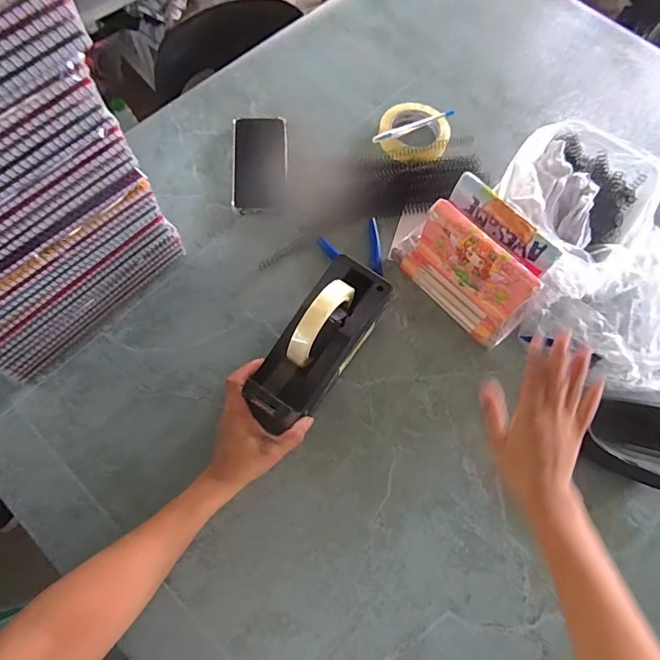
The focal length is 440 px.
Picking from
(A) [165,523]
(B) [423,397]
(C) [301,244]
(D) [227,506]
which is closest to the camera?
(A) [165,523]

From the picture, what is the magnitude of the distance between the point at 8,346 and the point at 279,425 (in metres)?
0.308

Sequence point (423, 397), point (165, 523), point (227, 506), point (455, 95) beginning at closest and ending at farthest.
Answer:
point (165, 523) → point (227, 506) → point (423, 397) → point (455, 95)

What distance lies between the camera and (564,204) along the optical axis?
1.866 feet

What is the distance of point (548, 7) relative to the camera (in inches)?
32.92

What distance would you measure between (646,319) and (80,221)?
0.668 metres

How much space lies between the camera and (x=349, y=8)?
0.795m

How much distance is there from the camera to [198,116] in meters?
0.689

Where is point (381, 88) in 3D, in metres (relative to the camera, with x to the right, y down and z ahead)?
(0.088, -0.412, 0.743)

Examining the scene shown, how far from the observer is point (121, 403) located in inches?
21.05

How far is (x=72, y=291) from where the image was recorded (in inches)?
19.04

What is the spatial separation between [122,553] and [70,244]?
0.966 ft

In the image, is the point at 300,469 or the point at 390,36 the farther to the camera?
the point at 390,36

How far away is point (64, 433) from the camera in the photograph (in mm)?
517

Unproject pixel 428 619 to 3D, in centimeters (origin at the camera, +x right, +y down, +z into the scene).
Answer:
(10.4, 30.7, 46.3)

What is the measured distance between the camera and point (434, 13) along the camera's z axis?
32.23 inches

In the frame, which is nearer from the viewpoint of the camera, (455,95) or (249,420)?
(249,420)

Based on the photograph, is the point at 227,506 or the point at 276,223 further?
the point at 276,223

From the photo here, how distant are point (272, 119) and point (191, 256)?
0.837 feet

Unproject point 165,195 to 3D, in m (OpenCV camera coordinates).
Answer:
(-0.237, -0.193, 0.626)

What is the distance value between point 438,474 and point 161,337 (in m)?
0.385

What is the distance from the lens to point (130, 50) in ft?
5.058

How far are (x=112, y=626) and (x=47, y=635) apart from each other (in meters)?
0.054
